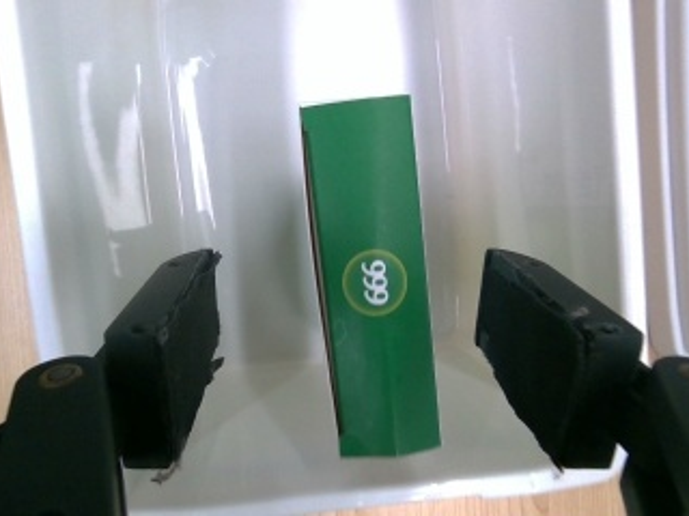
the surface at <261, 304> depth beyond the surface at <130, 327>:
190 millimetres
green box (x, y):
<373, 282>
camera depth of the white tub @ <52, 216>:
134 millimetres
